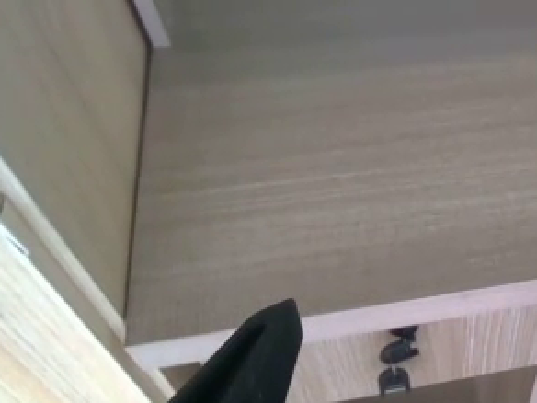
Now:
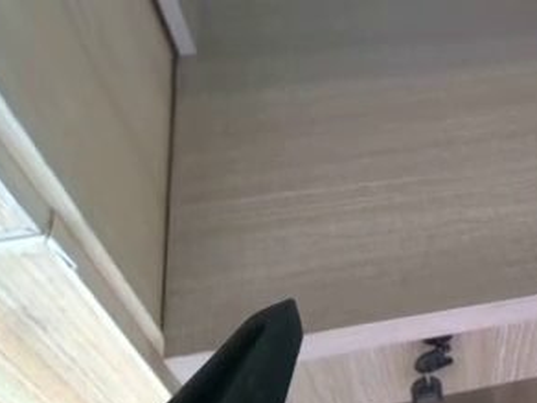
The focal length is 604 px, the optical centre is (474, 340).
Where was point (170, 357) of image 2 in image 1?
[131, 345]
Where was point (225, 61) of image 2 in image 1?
[199, 54]
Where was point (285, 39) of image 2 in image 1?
[261, 32]
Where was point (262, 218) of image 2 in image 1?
[228, 208]
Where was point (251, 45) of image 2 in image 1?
[226, 38]
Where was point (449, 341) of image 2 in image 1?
[415, 331]
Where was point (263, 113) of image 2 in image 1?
[235, 105]
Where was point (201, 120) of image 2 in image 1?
[172, 112]
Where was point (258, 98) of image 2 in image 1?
[230, 90]
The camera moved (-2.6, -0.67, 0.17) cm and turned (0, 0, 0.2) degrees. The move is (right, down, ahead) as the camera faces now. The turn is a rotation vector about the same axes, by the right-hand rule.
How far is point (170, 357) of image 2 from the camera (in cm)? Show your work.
In image 1: (131, 345)
Lens distortion: small
Corrected for the turn = (131, 345) rotated by (0, 0, -0.2) degrees = (131, 346)
Parallax in x = 131 - 170 = -39 px
Pixels from centre = 131 - 474 = -343 px
Depth = (focal length * move right - pixels from centre * move ahead) / parallax = (604 * (-2.6) - (-343) * 0.17) / (-39) = (-1570.4 - (-58.31)) / (-39) = -1512.09 / (-39) = 38.8 cm
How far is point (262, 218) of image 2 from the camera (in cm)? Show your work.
In image 1: (228, 208)
Lens distortion: small
Corrected for the turn = (228, 208) rotated by (0, 0, -0.2) degrees = (228, 209)
Parallax in x = 228 - 262 = -34 px
Pixels from centre = 228 - 474 = -246 px
Depth = (focal length * move right - pixels from centre * move ahead) / parallax = (604 * (-2.6) - (-246) * 0.17) / (-34) = (-1570.4 - (-41.82)) / (-34) = -1528.58 / (-34) = 45.0 cm
